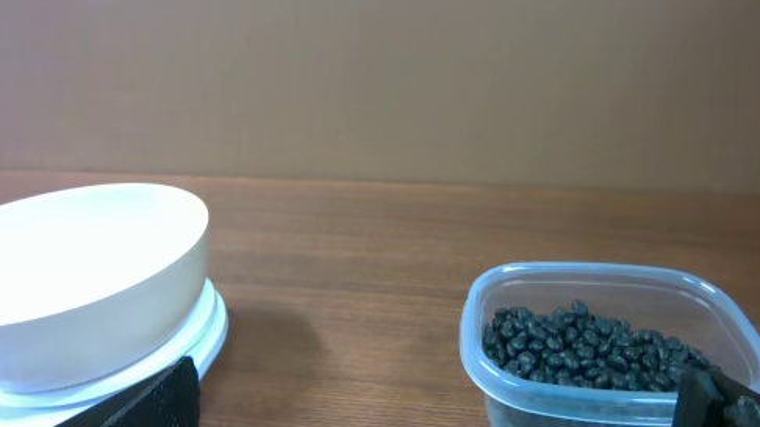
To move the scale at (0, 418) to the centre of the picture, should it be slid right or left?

right

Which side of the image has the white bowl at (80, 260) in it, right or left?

left

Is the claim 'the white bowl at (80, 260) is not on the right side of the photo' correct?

yes

